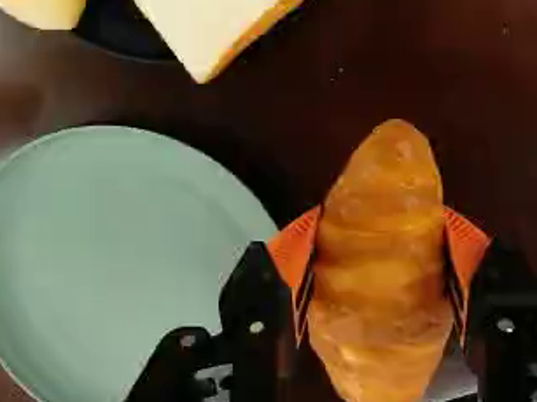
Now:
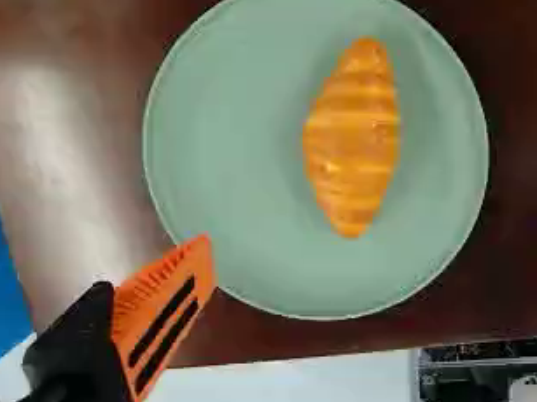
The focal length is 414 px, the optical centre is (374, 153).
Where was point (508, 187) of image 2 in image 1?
hidden
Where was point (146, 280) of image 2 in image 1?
moved
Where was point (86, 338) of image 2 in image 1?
on the gripper
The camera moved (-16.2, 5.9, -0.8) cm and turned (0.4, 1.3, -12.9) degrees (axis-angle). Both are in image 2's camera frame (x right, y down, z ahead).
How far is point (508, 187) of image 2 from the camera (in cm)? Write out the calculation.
Match in image 1: hidden, so can't triangulate
Depth by eye ≈ 32.0 cm
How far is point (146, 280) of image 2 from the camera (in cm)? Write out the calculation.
Match in image 1: it moved, so can't triangulate
Depth by eye ≈ 13.9 cm
